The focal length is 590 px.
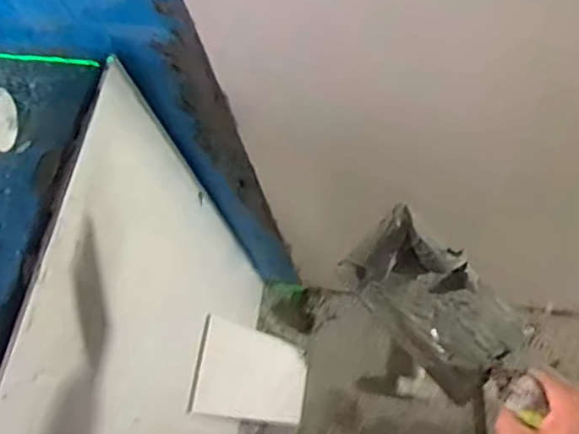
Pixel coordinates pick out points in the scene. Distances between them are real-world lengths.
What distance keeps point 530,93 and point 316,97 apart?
11.88 inches

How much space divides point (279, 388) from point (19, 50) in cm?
98.3

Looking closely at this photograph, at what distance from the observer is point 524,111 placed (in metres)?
0.785

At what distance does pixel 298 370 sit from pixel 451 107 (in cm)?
82.9

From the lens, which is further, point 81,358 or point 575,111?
point 575,111

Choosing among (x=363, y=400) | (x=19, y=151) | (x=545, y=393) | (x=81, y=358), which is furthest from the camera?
(x=363, y=400)

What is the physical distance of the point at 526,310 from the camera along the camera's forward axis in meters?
1.423

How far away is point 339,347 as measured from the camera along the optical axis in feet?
4.870

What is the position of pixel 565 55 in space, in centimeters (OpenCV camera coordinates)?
(37.3, -21.8, 74.3)

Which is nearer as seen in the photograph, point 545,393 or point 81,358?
point 545,393

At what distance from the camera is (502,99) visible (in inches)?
30.81

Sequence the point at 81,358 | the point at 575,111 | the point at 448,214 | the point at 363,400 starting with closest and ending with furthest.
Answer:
1. the point at 81,358
2. the point at 575,111
3. the point at 448,214
4. the point at 363,400

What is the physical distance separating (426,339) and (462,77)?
0.408 metres

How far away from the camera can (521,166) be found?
0.810 metres

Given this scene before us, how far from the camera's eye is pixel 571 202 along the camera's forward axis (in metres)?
0.800

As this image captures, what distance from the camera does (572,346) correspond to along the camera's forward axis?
139.9 centimetres

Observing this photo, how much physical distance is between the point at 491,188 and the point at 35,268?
0.592 metres

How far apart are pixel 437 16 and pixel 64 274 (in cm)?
53.2

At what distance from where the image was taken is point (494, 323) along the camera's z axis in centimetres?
52.8

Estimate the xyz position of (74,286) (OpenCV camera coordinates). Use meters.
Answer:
(-0.209, 0.066, 0.614)

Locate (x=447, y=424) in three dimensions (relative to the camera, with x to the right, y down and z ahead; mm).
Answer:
(370, 475, 1390)

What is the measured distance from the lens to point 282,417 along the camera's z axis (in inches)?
56.09
